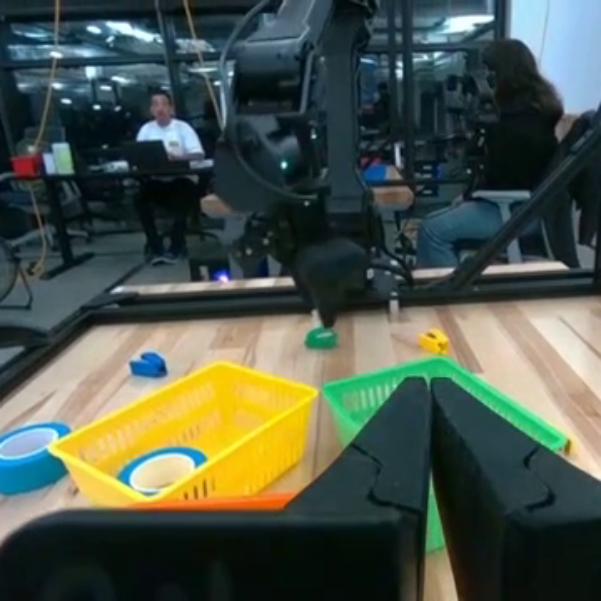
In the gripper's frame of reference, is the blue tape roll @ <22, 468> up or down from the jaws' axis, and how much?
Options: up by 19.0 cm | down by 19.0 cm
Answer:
down by 19.0 cm
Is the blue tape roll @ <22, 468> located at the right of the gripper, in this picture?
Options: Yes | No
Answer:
No
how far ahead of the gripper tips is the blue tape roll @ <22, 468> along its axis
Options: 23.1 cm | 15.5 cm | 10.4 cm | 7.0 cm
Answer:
23.1 cm
